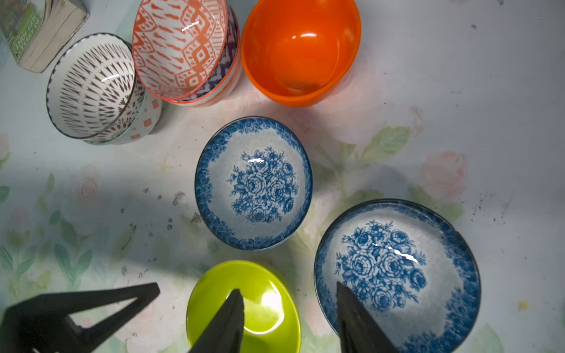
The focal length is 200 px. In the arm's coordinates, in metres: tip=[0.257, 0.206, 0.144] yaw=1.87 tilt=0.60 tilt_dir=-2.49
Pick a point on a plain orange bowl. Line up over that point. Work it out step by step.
Plain orange bowl: pixel (301, 41)
Going straight down, the gripper lands at: (312, 242)
Error right in the picture ≈ -0.011 m
Error up in the picture ≈ 0.214 m
Picture right, in the arm's axes = (cos(yaw), sin(yaw)) = (cos(1.87), sin(1.87)) = (-0.295, 0.956)
Picture up, in the arm's axes = (-sin(yaw), cos(yaw)) = (-0.956, -0.295)
Move = error right × picture right + error up × picture up = -0.011 × (-0.295, 0.956) + 0.214 × (-0.956, -0.295) = (-0.201, -0.074) m
New position = tip + move = (0.257, 0.206) + (-0.201, -0.074) = (0.056, 0.132) m
Distance to move = √((-0.201)² + (-0.074)²) = 0.214 m
Lined up before the move (within 0.02 m)? 0.214 ≥ 0.02, so no
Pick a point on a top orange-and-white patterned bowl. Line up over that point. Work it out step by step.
Top orange-and-white patterned bowl: pixel (179, 28)
Going straight down, the gripper lands at: (312, 242)
Error right in the picture ≈ -0.145 m
Error up in the picture ≈ 0.226 m
Picture right, in the arm's axes = (cos(yaw), sin(yaw)) = (cos(1.87), sin(1.87)) = (-0.295, 0.956)
Picture up, in the arm's axes = (-sin(yaw), cos(yaw)) = (-0.956, -0.295)
Move = error right × picture right + error up × picture up = -0.145 × (-0.295, 0.956) + 0.226 × (-0.956, -0.295) = (-0.173, -0.205) m
New position = tip + move = (0.257, 0.206) + (-0.173, -0.205) = (0.084, 0.001) m
Distance to move = √((-0.173)² + (-0.205)²) = 0.268 m
Lined up before the move (within 0.02 m)? 0.268 ≥ 0.02, so no
